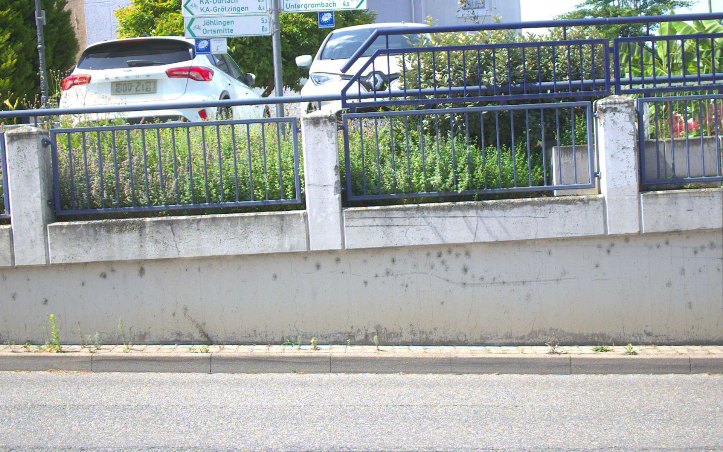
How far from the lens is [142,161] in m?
11.9

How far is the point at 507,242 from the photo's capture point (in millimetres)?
11026

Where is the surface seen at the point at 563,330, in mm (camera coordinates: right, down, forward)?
(1771, 941, 11200)

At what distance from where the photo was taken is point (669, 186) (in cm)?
1119

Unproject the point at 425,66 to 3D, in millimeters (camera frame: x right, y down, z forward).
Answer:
(636, -1479, 12378)

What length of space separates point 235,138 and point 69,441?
16.0 feet

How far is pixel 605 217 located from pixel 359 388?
2.64 metres

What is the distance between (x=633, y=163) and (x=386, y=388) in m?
2.89

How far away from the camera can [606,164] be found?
11326 millimetres

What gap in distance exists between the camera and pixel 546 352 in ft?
36.2

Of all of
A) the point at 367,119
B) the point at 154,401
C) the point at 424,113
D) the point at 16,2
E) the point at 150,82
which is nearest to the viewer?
the point at 154,401

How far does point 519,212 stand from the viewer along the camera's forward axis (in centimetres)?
1104

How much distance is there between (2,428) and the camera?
8235mm

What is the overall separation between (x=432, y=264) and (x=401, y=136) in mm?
1692

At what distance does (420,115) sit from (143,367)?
3653mm

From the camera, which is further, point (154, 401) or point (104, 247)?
point (104, 247)

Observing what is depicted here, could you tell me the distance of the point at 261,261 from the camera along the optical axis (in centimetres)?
1118

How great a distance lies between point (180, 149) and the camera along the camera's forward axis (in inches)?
469

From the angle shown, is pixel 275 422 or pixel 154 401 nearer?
pixel 275 422

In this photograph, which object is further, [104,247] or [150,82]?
[150,82]

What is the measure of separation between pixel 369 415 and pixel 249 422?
865mm

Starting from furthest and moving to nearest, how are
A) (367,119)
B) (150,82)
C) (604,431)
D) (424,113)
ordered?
(150,82) → (424,113) → (367,119) → (604,431)

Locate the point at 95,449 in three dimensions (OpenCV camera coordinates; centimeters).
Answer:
(-156, 134, 763)
